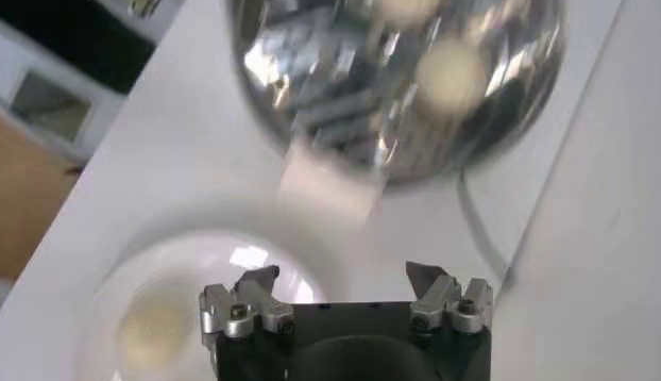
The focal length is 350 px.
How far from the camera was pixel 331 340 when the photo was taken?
0.475ft

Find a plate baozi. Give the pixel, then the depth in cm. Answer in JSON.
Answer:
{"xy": [151, 325], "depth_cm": 41.1}

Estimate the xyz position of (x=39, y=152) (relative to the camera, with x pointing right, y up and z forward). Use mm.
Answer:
(-926, 120, 1114)

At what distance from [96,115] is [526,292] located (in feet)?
3.425

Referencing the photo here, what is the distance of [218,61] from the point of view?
1.579ft

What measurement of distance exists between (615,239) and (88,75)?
1170mm

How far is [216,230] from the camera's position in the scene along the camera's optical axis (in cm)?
46.6

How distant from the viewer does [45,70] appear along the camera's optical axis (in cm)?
90.1

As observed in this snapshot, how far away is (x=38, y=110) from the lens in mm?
944

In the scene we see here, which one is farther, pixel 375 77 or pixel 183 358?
pixel 183 358

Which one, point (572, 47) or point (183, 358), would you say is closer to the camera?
point (183, 358)

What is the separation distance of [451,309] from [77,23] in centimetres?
96.9

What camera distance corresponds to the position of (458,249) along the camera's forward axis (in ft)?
1.704

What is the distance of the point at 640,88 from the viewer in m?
0.591

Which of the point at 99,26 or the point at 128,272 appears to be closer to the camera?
the point at 128,272

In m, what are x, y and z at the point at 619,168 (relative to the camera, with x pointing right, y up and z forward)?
(0.482, 0.036, 0.574)

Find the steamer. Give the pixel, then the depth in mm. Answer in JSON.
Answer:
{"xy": [310, 69], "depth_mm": 351}

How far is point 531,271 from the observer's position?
53.7cm

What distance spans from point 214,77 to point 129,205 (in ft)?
0.666
